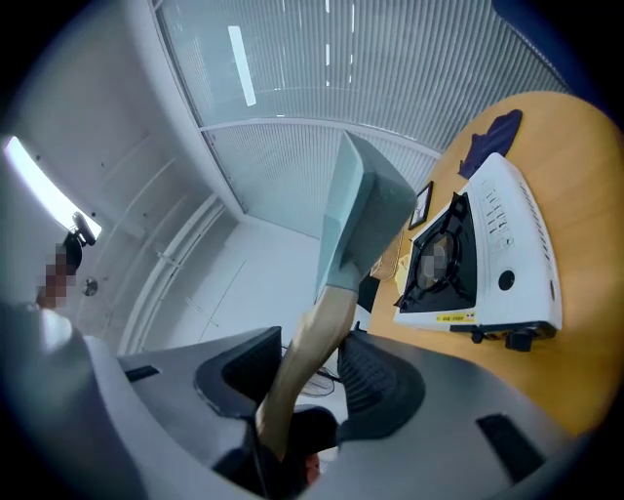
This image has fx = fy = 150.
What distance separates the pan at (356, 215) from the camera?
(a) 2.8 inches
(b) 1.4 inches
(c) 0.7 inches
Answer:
(a) 2.8 inches
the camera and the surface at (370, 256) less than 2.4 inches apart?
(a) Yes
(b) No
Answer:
(b) No
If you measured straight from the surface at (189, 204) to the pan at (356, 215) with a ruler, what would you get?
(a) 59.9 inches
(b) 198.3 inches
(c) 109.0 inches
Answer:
(c) 109.0 inches
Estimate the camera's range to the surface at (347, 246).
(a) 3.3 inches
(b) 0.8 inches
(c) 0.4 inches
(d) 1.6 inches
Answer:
(a) 3.3 inches
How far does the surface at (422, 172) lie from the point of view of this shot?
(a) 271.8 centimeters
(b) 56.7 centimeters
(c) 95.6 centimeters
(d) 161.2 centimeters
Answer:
(b) 56.7 centimeters
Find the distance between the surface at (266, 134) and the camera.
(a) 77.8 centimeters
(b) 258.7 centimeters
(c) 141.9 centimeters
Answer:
(a) 77.8 centimeters
